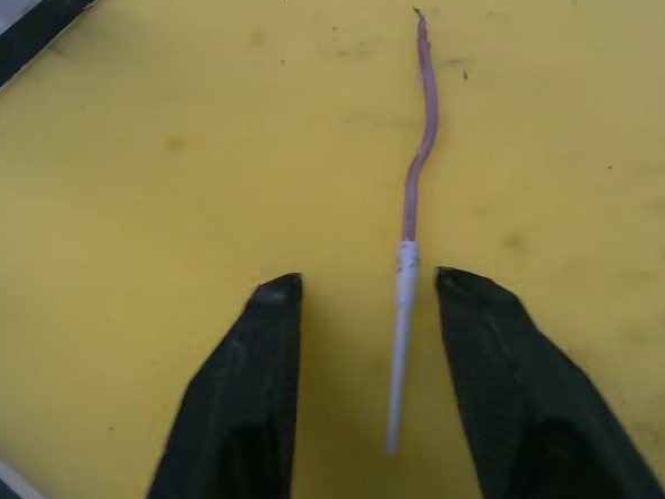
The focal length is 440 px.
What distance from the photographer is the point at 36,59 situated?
143 millimetres

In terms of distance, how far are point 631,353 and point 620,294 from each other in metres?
0.01

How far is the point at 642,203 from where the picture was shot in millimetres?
113

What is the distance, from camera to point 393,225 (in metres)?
0.11

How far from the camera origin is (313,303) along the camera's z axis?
0.335ft

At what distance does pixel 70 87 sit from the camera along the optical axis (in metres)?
0.14

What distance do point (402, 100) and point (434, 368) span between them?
0.252ft

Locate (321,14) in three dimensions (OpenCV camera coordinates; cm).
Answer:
(-0.4, -8.0, 14.7)

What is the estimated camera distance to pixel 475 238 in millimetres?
108

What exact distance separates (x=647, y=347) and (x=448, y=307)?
0.170ft

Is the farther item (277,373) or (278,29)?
(278,29)

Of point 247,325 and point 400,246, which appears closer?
point 247,325

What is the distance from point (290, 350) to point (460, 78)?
99mm

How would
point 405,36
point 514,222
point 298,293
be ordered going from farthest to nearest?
1. point 405,36
2. point 514,222
3. point 298,293

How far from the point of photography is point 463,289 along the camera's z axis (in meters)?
0.08

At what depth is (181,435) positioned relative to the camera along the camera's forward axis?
62 millimetres

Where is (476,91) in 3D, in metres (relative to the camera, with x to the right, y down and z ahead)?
(0.042, -0.046, 0.127)

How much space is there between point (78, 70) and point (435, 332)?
138 mm

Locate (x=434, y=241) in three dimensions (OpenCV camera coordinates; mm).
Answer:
(25, -2, 108)

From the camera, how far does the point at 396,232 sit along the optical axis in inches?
4.30

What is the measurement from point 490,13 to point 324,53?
0.188ft

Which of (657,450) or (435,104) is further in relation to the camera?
(435,104)

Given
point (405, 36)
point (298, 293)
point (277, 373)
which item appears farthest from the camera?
point (405, 36)
